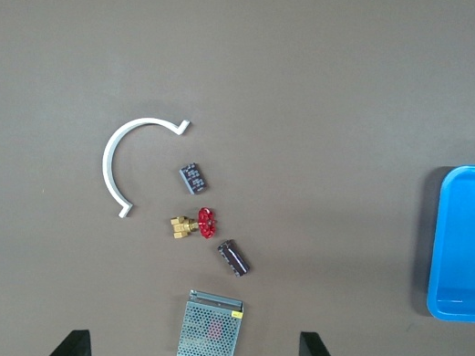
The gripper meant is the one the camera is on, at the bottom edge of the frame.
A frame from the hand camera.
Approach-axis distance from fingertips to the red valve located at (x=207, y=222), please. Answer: 41.9 cm.
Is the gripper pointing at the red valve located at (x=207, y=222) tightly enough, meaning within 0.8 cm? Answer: No.
